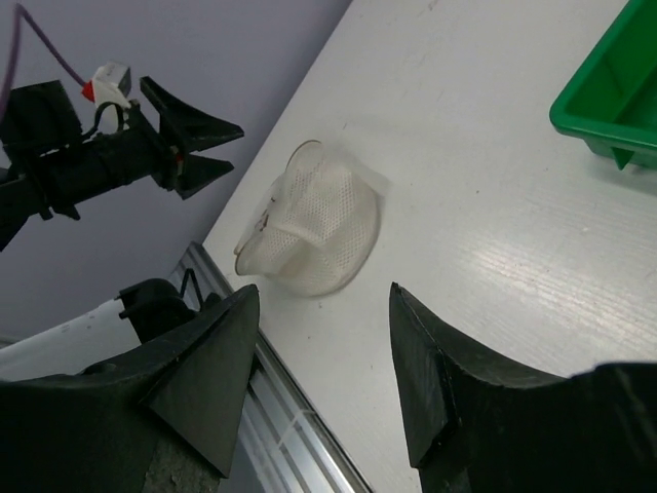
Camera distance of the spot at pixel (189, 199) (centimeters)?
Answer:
roughly 79.2 centimeters
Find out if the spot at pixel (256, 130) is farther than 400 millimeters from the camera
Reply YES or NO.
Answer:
YES
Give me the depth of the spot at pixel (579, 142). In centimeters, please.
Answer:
roughly 34.8 centimeters
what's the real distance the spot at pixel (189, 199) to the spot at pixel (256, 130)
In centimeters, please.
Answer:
roughly 19.0 centimeters
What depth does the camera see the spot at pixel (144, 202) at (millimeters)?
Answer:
roughly 752 millimeters
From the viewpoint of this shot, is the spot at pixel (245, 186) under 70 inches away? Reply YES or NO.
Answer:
YES
